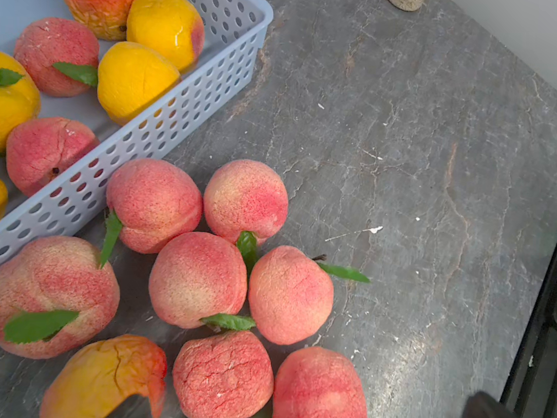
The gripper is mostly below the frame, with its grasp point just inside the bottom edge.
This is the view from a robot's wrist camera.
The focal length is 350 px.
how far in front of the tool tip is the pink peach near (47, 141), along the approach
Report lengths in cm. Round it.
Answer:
Still 18 cm.
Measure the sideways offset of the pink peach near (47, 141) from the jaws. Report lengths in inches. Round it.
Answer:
It comes to 7 in to the left.
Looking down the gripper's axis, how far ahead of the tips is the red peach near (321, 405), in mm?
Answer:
88 mm forward.
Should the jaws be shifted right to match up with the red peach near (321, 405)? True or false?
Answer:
true
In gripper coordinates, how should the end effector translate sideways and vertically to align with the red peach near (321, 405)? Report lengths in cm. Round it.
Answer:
You'd move 1 cm to the right and 12 cm down.
